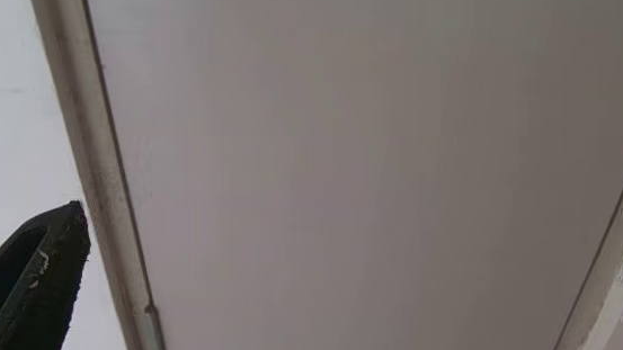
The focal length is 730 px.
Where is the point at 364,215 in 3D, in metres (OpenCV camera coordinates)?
(0.055, 0.042, 0.769)

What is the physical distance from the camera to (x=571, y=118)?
0.685 metres

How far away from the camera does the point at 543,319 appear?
873 millimetres

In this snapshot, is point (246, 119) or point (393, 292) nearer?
point (246, 119)

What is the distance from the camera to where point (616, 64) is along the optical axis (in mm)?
650

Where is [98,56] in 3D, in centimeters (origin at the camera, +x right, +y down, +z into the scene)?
(-18.8, -10.4, 65.7)

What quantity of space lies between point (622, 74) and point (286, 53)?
11.56 inches

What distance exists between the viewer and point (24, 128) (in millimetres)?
671

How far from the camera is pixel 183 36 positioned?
64.1 centimetres

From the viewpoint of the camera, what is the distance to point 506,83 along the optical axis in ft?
2.176

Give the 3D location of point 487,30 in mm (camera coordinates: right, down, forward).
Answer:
(146, -120, 632)

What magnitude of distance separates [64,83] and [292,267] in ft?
1.034

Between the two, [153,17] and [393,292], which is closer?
[153,17]

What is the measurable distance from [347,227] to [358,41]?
21.9 centimetres

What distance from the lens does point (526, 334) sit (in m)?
0.893

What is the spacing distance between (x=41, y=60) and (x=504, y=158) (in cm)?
43.1

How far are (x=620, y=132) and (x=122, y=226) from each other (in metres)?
0.511

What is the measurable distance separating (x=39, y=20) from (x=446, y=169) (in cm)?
39.1

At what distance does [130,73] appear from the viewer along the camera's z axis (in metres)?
0.666

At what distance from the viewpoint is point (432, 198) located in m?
0.750
